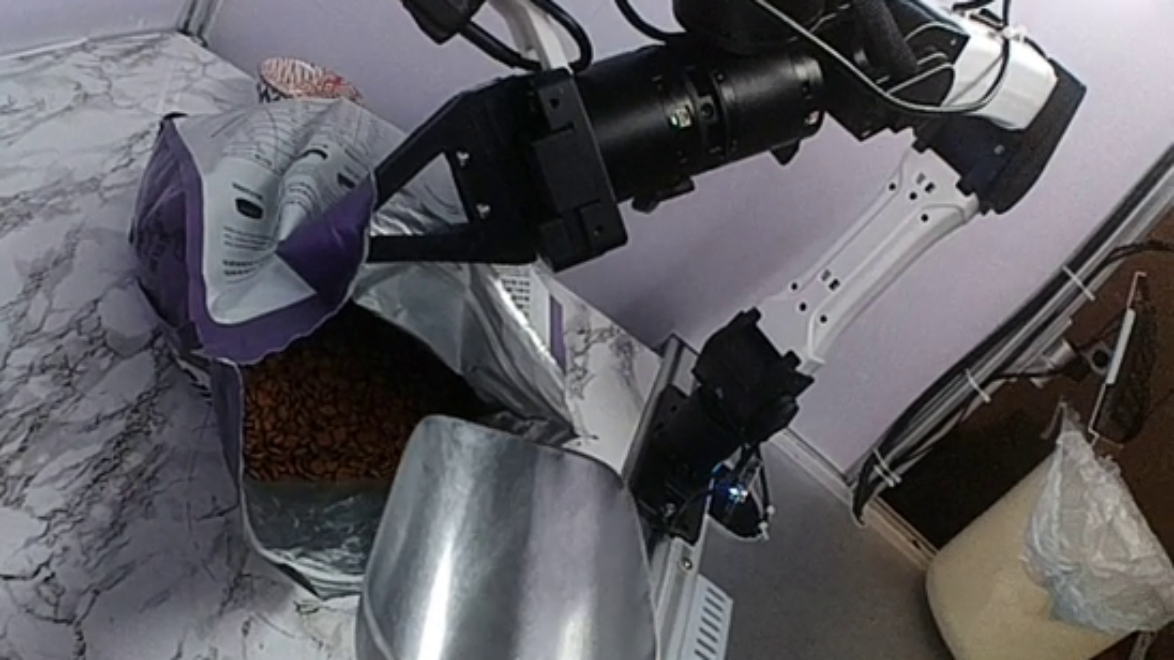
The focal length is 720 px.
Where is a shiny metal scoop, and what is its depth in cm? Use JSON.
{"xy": [510, 583], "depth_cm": 14.1}
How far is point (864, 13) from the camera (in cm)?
22.1
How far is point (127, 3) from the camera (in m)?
0.666
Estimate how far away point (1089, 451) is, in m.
0.553
